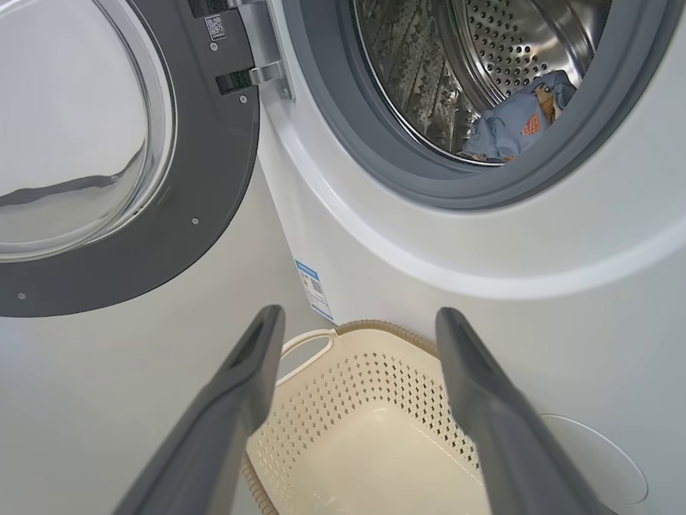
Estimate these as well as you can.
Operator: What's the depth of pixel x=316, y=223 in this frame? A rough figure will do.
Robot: It's roughly 50 cm from the lens.
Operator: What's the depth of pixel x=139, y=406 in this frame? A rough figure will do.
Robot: It's roughly 59 cm from the lens.
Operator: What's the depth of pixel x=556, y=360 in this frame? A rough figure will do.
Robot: It's roughly 29 cm from the lens.
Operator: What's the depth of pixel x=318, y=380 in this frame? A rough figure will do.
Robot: It's roughly 46 cm from the lens.
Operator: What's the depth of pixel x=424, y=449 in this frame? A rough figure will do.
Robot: It's roughly 45 cm from the lens.
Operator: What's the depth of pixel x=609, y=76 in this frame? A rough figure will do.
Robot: It's roughly 19 cm from the lens.
